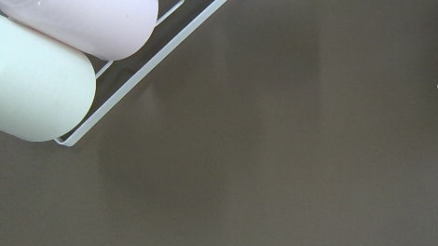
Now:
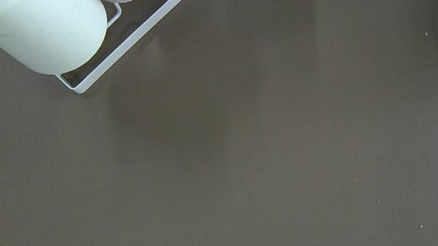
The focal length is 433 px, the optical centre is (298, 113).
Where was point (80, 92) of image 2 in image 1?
[70, 145]
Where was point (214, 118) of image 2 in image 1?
[211, 175]
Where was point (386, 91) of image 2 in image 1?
[394, 149]
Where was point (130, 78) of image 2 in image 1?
[122, 130]
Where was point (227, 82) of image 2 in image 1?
[226, 136]
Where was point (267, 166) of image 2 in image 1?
[267, 229]
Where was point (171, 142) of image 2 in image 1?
[166, 200]
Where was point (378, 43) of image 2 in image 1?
[386, 95]
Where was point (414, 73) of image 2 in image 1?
[424, 128]
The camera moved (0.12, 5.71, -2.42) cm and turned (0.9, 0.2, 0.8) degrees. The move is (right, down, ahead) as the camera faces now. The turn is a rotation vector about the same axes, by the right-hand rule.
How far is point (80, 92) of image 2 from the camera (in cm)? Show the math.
Same point in image 1: (70, 145)
Lens distortion: small
Corrected for the turn = (70, 145) rotated by (-0.9, -0.2, -0.8) degrees = (68, 155)
Shift in y = 155 - 92 = 63 px
Pixels from centre = 155 - 113 = 42 px
Depth = (focal length * move down - pixels from centre * move ahead) / shift = (433 * 5.71 - 42 * (-2.42)) / 63 = (2472.43 - (-101.64)) / 63 = 2574.07 / 63 = 40.9 cm
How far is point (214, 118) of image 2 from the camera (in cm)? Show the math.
Same point in image 1: (211, 175)
Lens distortion: small
Corrected for the turn = (211, 175) rotated by (-0.9, -0.2, -0.8) degrees = (210, 183)
Shift in y = 183 - 118 = 65 px
Pixels from centre = 183 - 113 = 70 px
Depth = (focal length * move down - pixels from centre * move ahead) / shift = (433 * 5.71 - 70 * (-2.42)) / 65 = (2472.43 - (-169.4)) / 65 = 2641.83 / 65 = 40.6 cm
